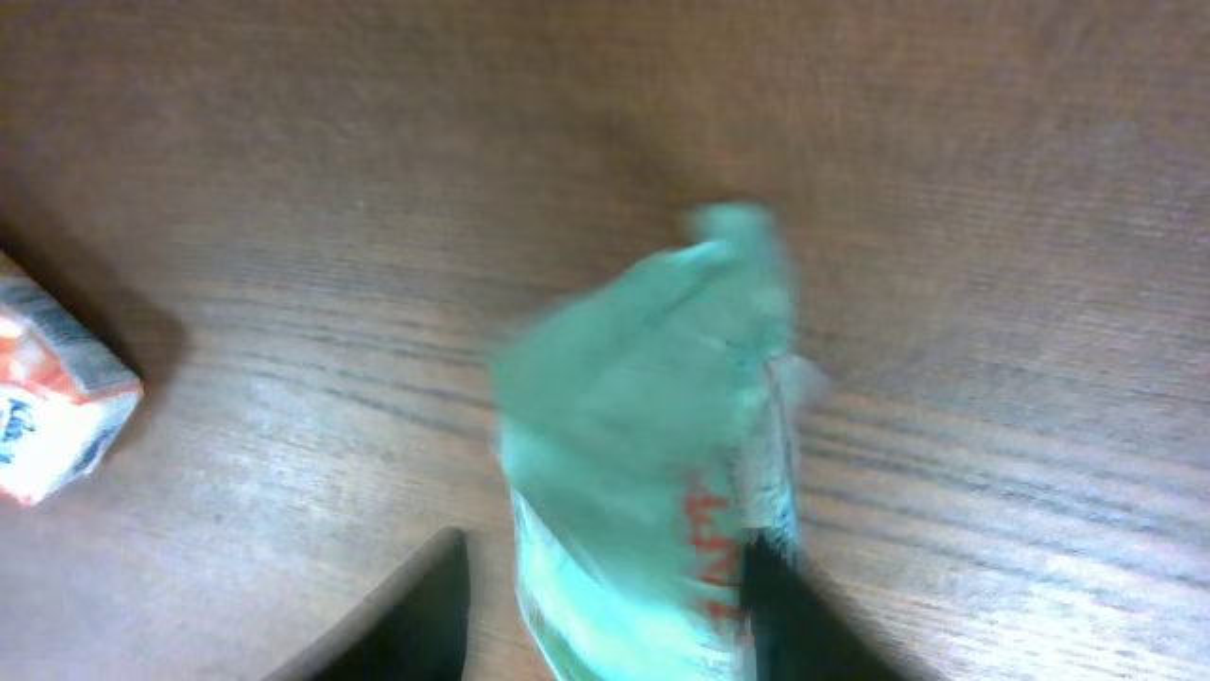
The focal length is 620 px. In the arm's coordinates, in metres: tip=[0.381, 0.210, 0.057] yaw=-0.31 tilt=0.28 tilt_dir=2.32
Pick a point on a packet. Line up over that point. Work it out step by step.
Packet: pixel (653, 384)
Where the gripper would land: (651, 431)
Offset right in the picture ~ -0.001 m
Offset up in the picture ~ 0.009 m
Picture right, in the arm's axes = (cos(yaw), sin(yaw)) = (cos(-0.31), sin(-0.31)) = (0.952, -0.305)
Picture up, in the arm's axes = (-sin(yaw), cos(yaw)) = (0.305, 0.952)
Move = offset right * picture right + offset up * picture up = -0.001 * (0.952, -0.305) + 0.009 * (0.305, 0.952) = (0.002, 0.009) m
New position = tip + move = (0.381, 0.210) + (0.002, 0.009) = (0.383, 0.219) m
Distance to move = sqrt(0.002**2 + 0.009**2) = 0.009 m
Lined up already (within 0.02 m)? 0.009 < 0.02, so yes
